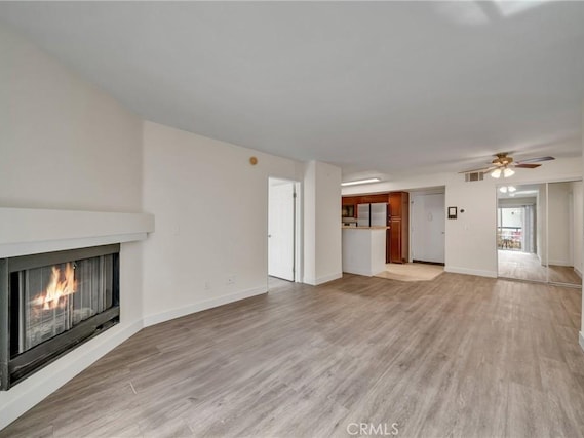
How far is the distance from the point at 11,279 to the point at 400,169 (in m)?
6.06

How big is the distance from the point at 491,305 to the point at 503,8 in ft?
12.7

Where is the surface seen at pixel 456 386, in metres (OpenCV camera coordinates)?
(1.26, 1.28, 1.89)

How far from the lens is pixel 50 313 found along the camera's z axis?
195 centimetres

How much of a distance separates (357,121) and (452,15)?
155 centimetres

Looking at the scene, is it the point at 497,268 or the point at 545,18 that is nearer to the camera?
the point at 545,18

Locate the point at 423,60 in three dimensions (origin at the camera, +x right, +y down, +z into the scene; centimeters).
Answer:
(96, -116, 181)

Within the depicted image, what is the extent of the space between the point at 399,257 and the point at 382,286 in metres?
3.04

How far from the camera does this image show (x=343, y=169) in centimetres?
568

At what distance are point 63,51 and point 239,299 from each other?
11.0 ft

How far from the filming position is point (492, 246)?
5.47m

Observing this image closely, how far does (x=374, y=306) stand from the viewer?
367 centimetres

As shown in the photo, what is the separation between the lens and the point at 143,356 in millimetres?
2319

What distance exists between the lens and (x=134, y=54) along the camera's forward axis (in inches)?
70.5

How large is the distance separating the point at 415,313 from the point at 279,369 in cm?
221

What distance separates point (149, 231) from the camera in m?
2.88

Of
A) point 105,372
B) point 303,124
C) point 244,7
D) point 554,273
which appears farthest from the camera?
point 554,273

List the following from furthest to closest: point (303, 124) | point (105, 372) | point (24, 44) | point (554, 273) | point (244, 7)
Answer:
point (554, 273) → point (303, 124) → point (105, 372) → point (24, 44) → point (244, 7)

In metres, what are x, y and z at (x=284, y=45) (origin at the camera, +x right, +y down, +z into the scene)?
(-0.05, -1.16, 1.67)

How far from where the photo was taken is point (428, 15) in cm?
142

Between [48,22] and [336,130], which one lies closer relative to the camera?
[48,22]

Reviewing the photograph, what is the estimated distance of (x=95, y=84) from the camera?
222cm

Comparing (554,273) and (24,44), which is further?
(554,273)
